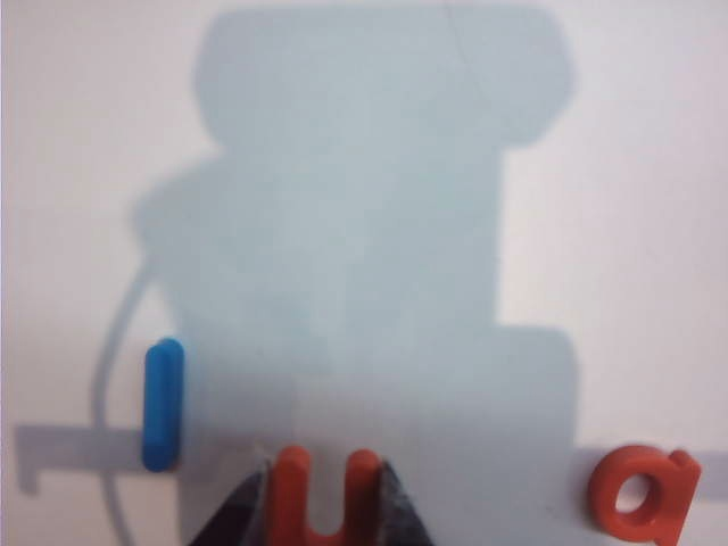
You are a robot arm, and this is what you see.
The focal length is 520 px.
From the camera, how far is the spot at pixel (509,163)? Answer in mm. ~115 mm
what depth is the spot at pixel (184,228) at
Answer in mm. ~122 mm
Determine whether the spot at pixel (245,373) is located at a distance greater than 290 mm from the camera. No
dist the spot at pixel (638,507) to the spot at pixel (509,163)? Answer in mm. ~86 mm
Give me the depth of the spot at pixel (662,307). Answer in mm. ~117 mm
